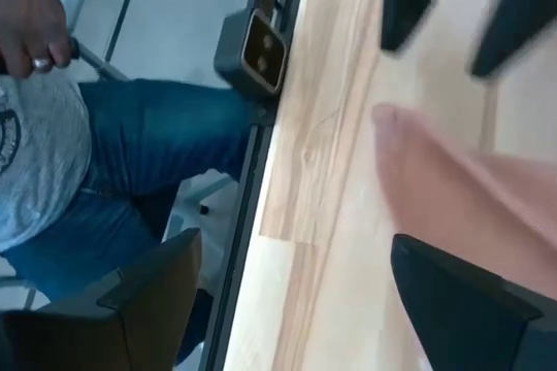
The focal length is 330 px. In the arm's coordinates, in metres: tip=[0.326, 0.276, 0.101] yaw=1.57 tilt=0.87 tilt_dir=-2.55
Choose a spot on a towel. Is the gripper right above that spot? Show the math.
Towel: pixel (472, 196)
Where the gripper would land: (381, 268)
Error right in the image ≈ 0.051 m
Error up in the image ≈ 0.035 m
Image right, in the arm's axes = (cos(yaw), sin(yaw)) = (cos(1.57), sin(1.57)) = (0.001, 1.000)
Image up, in the arm's axes = (-sin(yaw), cos(yaw)) = (-1.000, 0.001)
Move = error right × image right + error up × image up = 0.051 × (0.001, 1.000) + 0.035 × (-1.000, 0.001) = (-0.035, 0.051) m
New position = tip + move = (0.326, 0.276) + (-0.035, 0.051) = (0.291, 0.327) m
Length of the move = √((-0.035)² + 0.051²) = 0.062 m
Lined up (within 0.02 m)? 0.062 ≥ 0.02, so no
